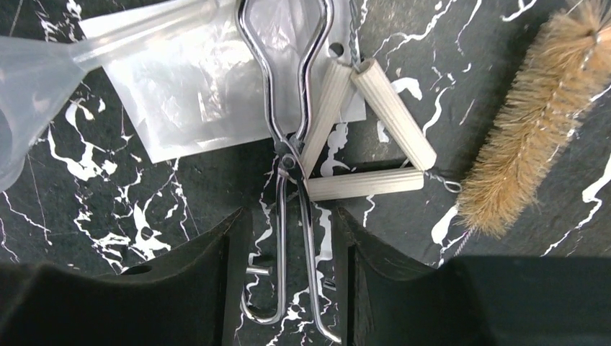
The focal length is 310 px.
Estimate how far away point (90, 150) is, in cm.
14.5
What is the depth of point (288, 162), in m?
0.138
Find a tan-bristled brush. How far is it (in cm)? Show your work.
Pixel: (565, 71)
Edges: (507, 97), (571, 134)
Span in pixels = √((571 - 507)² + (134 - 97)²) = 74 px
Physical span ≈ 2.6 cm
Distance = focal length × physical span / span in pixels = 310 × 2.6 / 74 = 10.9 cm
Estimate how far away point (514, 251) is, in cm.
17.0
